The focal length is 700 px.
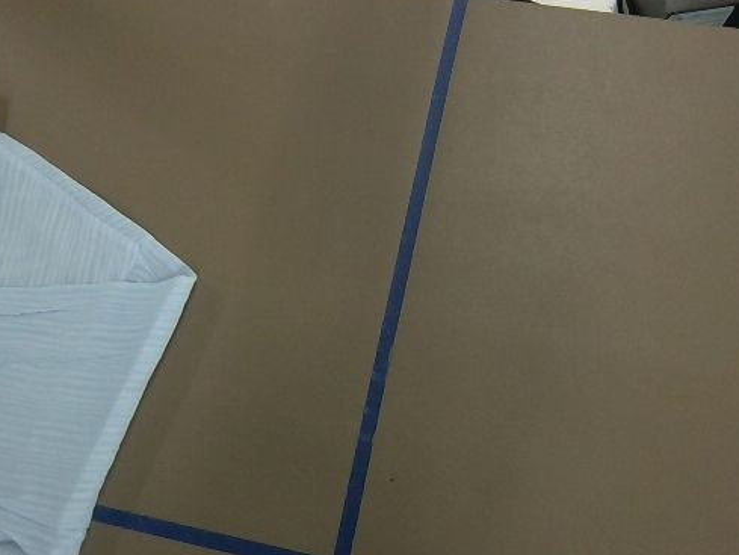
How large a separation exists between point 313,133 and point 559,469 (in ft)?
0.90

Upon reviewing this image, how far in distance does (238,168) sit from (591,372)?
27.3cm

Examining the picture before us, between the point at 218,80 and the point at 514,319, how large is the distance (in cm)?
27.2

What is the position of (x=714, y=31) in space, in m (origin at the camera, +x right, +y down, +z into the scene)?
(0.240, -0.172, 0.484)

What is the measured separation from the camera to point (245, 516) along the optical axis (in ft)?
1.41

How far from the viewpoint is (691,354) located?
1.414 feet

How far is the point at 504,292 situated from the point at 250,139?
20.7cm

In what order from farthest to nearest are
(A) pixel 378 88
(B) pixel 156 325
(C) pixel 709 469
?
1. (A) pixel 378 88
2. (B) pixel 156 325
3. (C) pixel 709 469

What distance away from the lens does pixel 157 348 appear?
456 mm

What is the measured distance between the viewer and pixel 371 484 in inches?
16.83

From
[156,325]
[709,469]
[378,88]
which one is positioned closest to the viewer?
[709,469]

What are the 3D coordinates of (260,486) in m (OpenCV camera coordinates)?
(-0.067, 0.129, 0.433)

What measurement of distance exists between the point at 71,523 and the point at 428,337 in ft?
0.80

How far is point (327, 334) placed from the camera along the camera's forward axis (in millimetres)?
454

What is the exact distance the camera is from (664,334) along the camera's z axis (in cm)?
43.6

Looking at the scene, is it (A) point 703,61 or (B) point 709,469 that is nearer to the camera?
(B) point 709,469

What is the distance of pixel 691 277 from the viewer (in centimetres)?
44.3

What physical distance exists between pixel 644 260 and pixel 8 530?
431 mm

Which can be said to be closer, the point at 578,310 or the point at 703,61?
the point at 578,310

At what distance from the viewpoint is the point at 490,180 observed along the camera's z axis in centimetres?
47.1

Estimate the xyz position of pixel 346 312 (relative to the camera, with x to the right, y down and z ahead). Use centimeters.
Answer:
(-1.5, 2.3, 45.7)

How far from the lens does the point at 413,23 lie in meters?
0.51

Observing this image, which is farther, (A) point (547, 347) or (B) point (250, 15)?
(B) point (250, 15)
